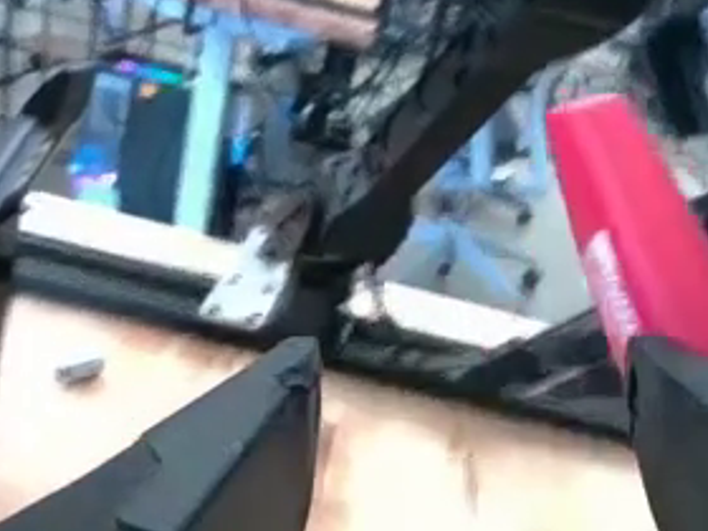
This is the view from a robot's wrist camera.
| viewer distance to the point at (259,388) (millimetres) | 88 |
| excess range of the point at (469,314) relative to the point at (658,413) (millimetres) | 664 |
| depth to the point at (393,345) (millimetres) | 666 |
| greater camera distance (the point at (206,150), the point at (661,317)) | point at (206,150) |
| depth at the point at (615,271) (millimetres) | 142 |
| spatial distance the point at (661,317) to the point at (393,345) (millimetres) | 535 |
| the point at (206,150) → the point at (658,413) length (millimetres) | 2303 |
